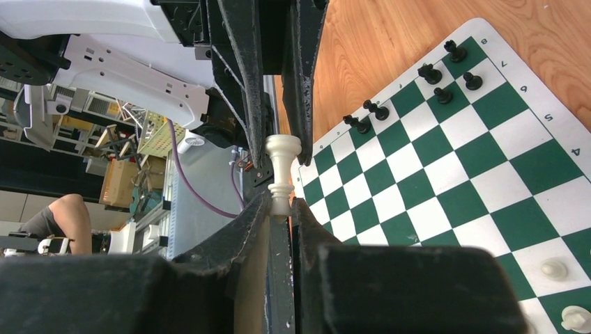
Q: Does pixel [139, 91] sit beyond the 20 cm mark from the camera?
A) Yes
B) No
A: A
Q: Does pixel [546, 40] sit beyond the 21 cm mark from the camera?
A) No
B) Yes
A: B
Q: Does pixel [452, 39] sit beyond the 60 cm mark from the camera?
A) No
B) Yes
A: A
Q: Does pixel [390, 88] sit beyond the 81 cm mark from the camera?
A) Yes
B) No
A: B
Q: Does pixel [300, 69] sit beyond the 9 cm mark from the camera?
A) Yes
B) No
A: A
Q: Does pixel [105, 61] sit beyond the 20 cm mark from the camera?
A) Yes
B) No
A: A
